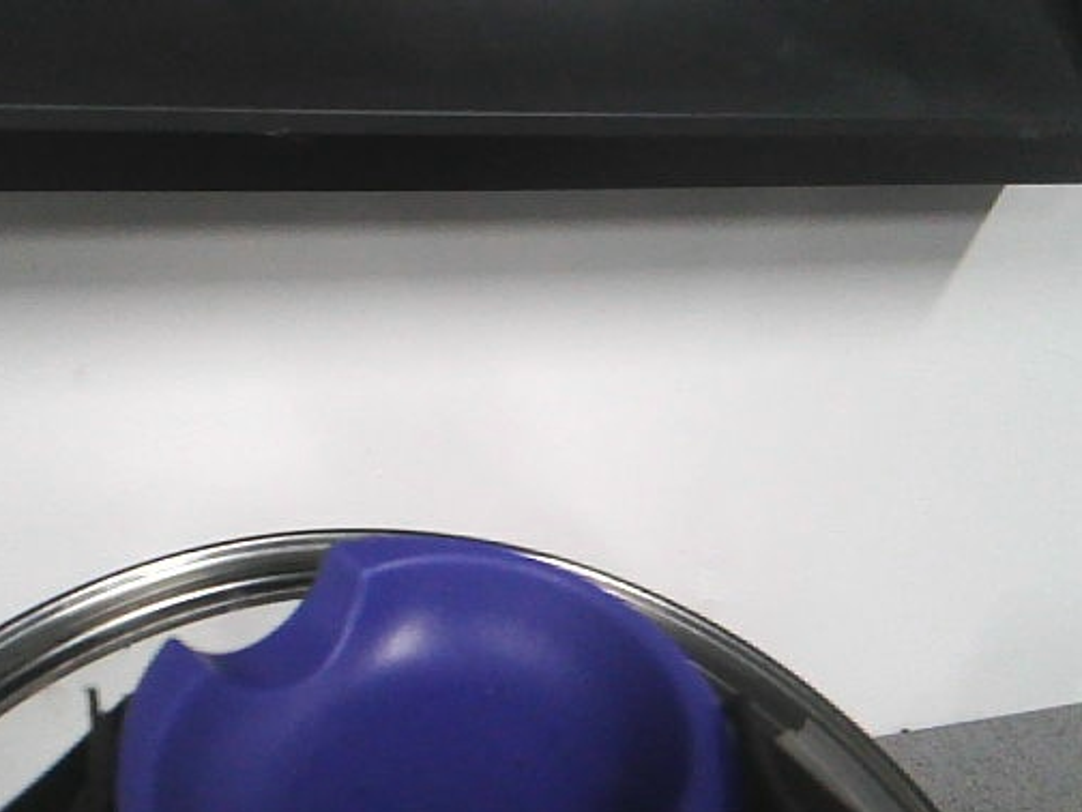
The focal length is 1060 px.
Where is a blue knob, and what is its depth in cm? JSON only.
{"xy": [430, 810], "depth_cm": 10.4}
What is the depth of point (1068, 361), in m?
0.48
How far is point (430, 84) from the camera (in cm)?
30.3
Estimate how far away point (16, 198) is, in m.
0.34
